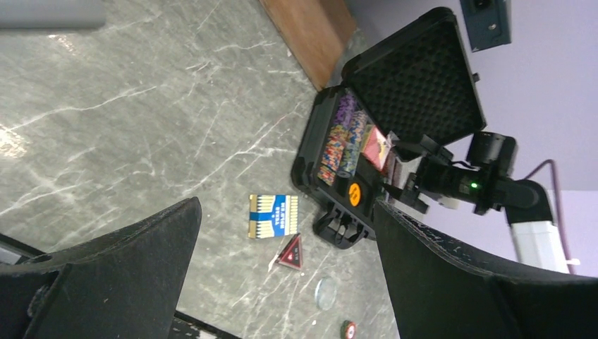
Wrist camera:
### Now determine: point (486, 259) or point (180, 111), which is farther from the camera?
A. point (486, 259)
B. point (180, 111)
B. point (180, 111)

### camera distance: point (582, 78) less than point (43, 205)?
A. No
B. Yes
A. No

### Estimate the distance that separates point (43, 205) and point (245, 180).
A. 114 mm
B. 240 mm
B. 240 mm

